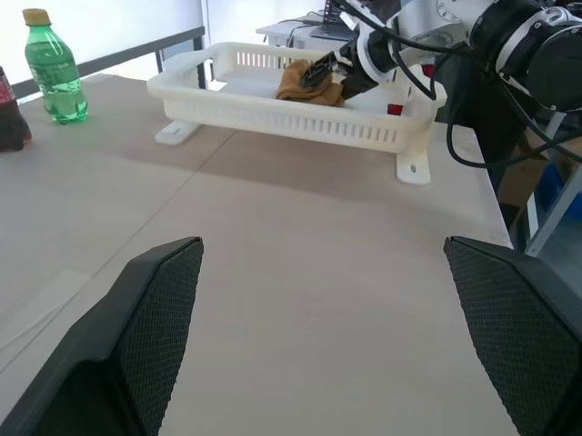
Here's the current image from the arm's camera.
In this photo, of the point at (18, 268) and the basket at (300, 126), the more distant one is the basket at (300, 126).
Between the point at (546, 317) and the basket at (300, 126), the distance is 384 mm.
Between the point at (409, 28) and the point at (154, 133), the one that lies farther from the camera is the point at (154, 133).
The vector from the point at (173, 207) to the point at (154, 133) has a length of 198 mm.
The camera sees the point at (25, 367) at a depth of 253 mm.
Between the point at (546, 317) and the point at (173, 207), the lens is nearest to the point at (546, 317).
